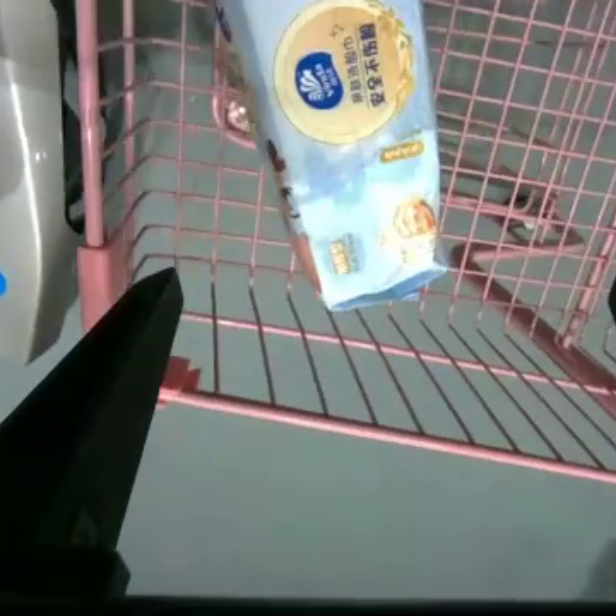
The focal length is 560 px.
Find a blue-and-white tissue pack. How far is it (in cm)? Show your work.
Position in the image: (348, 151)
Edge pixels: (270, 156), (437, 134)
Span in pixels = √((437 − 270)² + (156 − 134)²) = 168 px
True span ≈ 7.5 cm
Distance from the camera = focal length × true span / span in pixels = 560 × 7.5 / 168 = 25.0 cm
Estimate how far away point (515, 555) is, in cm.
149.2
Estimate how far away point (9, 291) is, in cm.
76.1
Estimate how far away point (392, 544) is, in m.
1.43
